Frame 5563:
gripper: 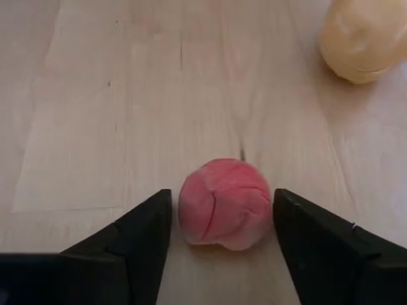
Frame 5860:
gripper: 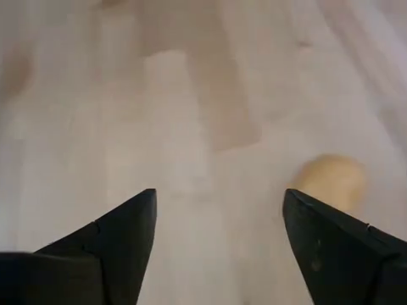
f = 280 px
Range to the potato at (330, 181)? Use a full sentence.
The scene depth at the potato at (330, 181) is 170 mm.
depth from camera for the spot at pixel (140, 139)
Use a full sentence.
In camera coordinates, the spot at pixel (140, 139) has a depth of 254 mm.
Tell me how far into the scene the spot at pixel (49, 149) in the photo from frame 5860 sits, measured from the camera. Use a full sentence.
Relative to the camera, the spot at pixel (49, 149) in the photo from frame 5860 sits at a depth of 269 mm.
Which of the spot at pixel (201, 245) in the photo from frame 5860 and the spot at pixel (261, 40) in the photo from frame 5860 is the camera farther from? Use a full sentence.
Of the pair the spot at pixel (201, 245) in the photo from frame 5860 and the spot at pixel (261, 40) in the photo from frame 5860, the one farther out is the spot at pixel (261, 40) in the photo from frame 5860.
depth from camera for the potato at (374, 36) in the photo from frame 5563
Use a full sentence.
The distance between the lens and the potato at (374, 36) in the photo from frame 5563 is 117 mm.
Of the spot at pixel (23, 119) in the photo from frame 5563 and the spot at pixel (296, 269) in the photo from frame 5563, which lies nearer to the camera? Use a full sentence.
Depth-wise, of the spot at pixel (23, 119) in the photo from frame 5563 and the spot at pixel (296, 269) in the photo from frame 5563, the nearer is the spot at pixel (296, 269) in the photo from frame 5563.
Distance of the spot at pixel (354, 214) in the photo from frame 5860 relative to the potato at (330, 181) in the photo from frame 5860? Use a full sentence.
A string stretched from the potato at (330, 181) in the photo from frame 5860 to the spot at pixel (354, 214) in the photo from frame 5860 would measure 49 mm.
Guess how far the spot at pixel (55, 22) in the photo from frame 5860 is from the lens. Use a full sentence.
Looking through the camera, the spot at pixel (55, 22) in the photo from frame 5860 is about 347 mm away.
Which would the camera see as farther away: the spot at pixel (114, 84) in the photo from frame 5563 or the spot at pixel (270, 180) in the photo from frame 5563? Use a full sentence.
Of the spot at pixel (114, 84) in the photo from frame 5563 and the spot at pixel (270, 180) in the photo from frame 5563, the camera is farther from the spot at pixel (114, 84) in the photo from frame 5563.
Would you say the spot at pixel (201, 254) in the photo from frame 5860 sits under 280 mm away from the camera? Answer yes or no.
yes
